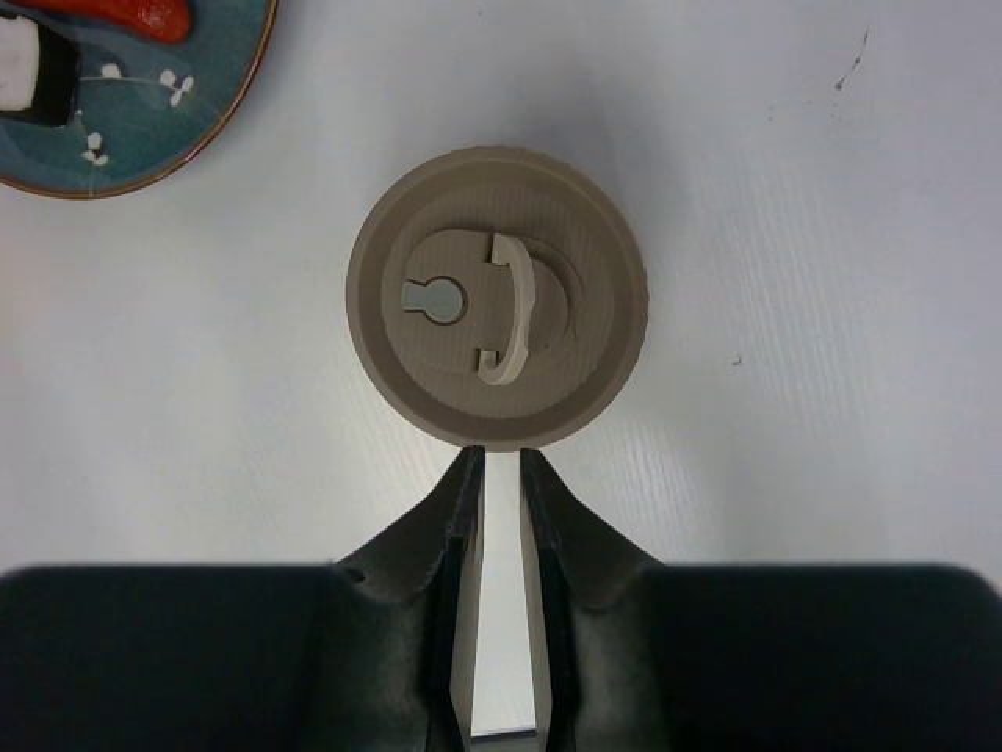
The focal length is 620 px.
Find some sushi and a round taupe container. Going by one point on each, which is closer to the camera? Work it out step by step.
Sushi: pixel (39, 61), depth ~ 25.9 cm
Round taupe container: pixel (498, 281), depth ~ 22.7 cm
Comparison: 22.7 < 25.9
Closer to the camera: round taupe container
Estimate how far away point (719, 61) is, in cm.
25.4
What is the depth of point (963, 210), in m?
0.26
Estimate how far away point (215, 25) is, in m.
0.26
